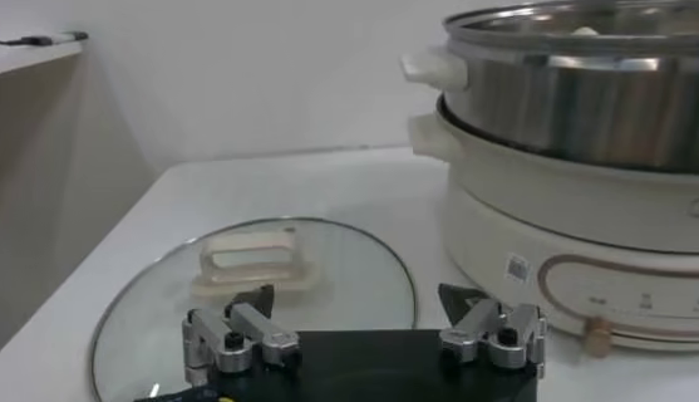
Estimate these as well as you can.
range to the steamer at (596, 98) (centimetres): 24.0
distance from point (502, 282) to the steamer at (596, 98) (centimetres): 15.7
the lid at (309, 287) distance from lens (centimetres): 37.1
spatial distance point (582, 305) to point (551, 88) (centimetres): 15.4
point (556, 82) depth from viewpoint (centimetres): 25.0
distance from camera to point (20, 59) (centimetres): 50.3
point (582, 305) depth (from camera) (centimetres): 29.7
